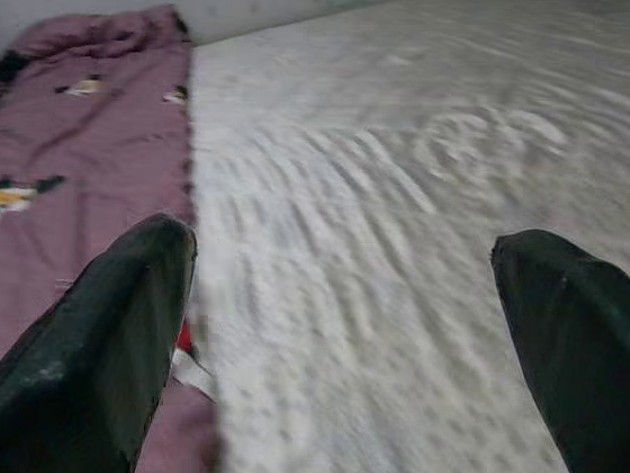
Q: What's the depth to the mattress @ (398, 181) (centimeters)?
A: Somewhere near 55.5cm.
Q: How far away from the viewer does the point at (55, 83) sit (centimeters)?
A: The point at (55, 83) sits about 107.0cm away.
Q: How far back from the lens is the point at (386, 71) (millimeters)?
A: Maybe 862mm.
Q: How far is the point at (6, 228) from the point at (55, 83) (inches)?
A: It comes to 24.7in.
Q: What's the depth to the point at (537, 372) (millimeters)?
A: 87mm from the camera.
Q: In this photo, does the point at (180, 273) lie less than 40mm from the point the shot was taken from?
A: no
